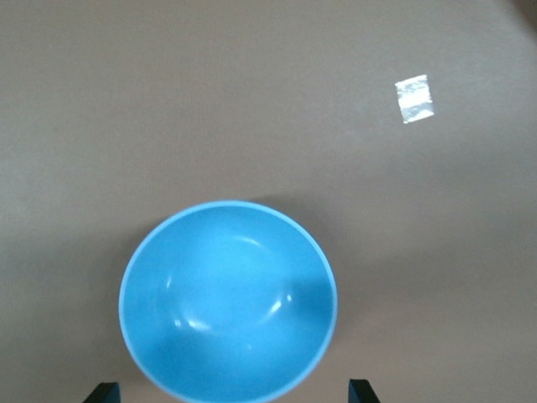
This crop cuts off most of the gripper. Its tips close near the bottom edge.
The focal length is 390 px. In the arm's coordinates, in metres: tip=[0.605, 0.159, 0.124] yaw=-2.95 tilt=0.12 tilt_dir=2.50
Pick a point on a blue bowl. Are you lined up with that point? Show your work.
Blue bowl: pixel (228, 303)
Where the gripper would land: (232, 298)
Gap right in the image: about -0.004 m
Gap up in the image: about -0.003 m
Image right, in the arm's axes = (cos(yaw), sin(yaw)) = (cos(-2.95), sin(-2.95)) = (-0.982, -0.190)
Image up, in the arm's axes = (-sin(yaw), cos(yaw)) = (0.190, -0.982)
Move = gap right * image right + gap up * image up = -0.004 * (-0.982, -0.190) + (-0.003) * (0.190, -0.982) = (0.003, 0.004) m
New position = tip + move = (0.605, 0.159) + (0.003, 0.004) = (0.608, 0.163) m
Distance to move = sqrt(0.003^2 + 0.004^2) = 0.005 m
Lined up (within 0.02 m)? 0.005 < 0.02, so yes
